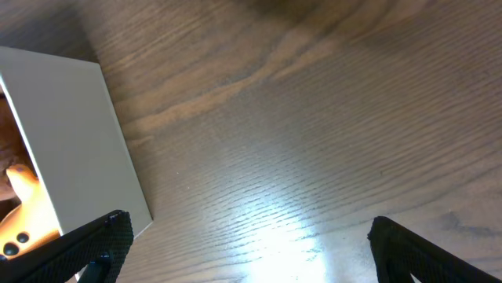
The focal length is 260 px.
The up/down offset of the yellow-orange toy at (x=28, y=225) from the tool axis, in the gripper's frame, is 10.1 cm down.
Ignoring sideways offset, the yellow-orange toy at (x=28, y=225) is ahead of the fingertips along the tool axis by 11.0 cm.
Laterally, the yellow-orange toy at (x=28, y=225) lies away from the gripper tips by 20.9 cm left.
